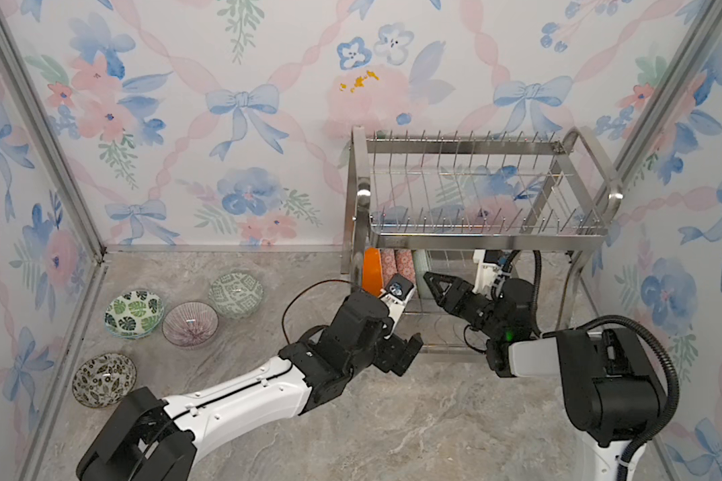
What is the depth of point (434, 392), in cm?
99.0
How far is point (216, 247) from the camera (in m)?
1.251
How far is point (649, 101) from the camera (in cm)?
97.2
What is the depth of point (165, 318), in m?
1.034
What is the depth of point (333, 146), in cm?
104.9
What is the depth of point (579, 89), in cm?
95.7
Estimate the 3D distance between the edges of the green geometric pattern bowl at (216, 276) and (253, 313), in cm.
11.4
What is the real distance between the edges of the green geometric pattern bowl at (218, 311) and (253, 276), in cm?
10.8
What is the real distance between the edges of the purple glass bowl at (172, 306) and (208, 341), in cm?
10.5
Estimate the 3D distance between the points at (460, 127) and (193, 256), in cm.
66.7
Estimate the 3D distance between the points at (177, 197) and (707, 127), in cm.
103.6
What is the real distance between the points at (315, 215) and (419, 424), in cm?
54.1
